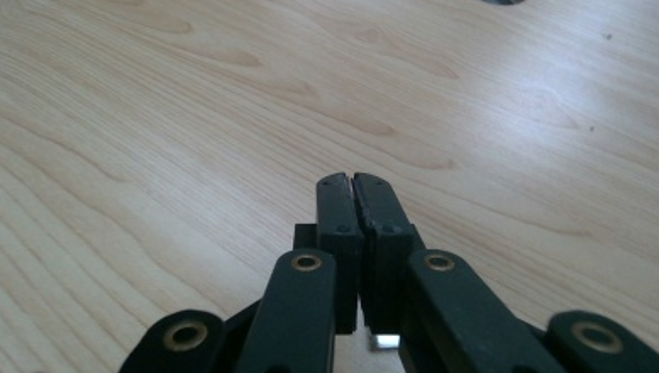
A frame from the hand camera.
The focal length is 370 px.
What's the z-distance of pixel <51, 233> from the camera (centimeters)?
about 14.7 cm
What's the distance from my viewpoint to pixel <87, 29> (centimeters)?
about 21.0 cm
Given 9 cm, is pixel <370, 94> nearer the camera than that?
no
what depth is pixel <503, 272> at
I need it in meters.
about 0.151 m
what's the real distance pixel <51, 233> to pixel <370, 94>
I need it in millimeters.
about 160 mm
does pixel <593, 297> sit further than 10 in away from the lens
no
